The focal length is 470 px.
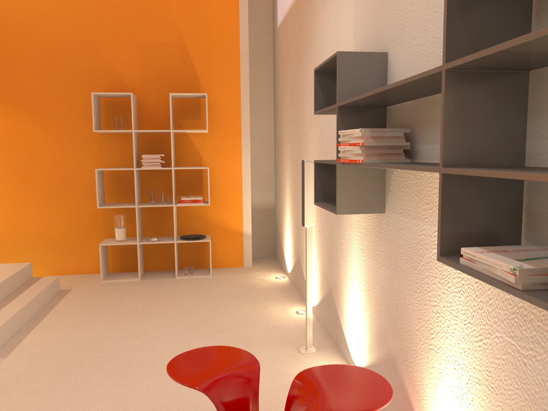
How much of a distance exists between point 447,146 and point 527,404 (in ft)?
2.55

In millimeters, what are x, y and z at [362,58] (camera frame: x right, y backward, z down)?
(427, -2288, -711)

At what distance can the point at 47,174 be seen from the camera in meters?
5.27

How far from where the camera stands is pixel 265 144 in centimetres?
610

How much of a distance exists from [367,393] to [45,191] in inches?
182

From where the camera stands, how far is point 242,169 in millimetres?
5588

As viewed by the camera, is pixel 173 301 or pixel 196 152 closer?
pixel 173 301

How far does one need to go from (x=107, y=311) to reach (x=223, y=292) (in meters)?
1.10

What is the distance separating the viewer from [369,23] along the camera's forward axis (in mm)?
2541

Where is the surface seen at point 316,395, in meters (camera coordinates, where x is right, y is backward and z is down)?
(0.16, -1.81, 0.73)

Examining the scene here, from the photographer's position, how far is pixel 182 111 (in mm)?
5415

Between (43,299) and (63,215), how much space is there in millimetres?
1302

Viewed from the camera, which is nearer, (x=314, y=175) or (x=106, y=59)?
(x=314, y=175)

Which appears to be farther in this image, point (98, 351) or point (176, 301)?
point (176, 301)

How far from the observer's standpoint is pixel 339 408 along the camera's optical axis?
67.2 inches

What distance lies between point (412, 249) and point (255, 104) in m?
4.29

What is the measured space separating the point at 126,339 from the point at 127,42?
332cm

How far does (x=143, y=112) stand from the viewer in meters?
5.35

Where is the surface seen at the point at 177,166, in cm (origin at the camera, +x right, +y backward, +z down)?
(-111, -547, -45)

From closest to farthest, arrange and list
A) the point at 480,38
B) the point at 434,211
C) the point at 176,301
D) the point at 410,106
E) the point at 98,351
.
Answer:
the point at 480,38, the point at 434,211, the point at 410,106, the point at 98,351, the point at 176,301

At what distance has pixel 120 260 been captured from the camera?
5.49 meters

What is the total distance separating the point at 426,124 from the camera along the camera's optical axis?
6.32 ft

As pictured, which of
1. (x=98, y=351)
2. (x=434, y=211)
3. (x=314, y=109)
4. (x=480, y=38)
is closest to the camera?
(x=480, y=38)
